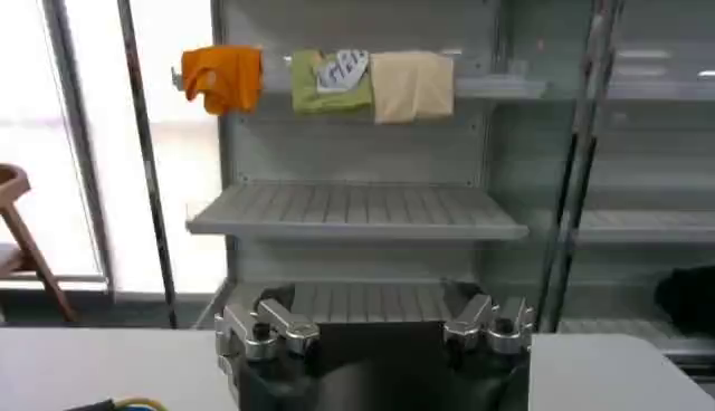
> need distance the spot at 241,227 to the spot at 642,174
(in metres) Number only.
1.320
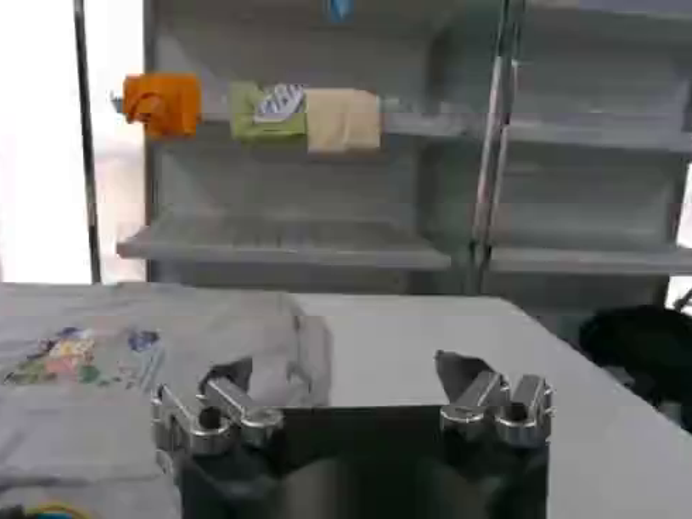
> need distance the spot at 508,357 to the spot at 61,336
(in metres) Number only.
0.531
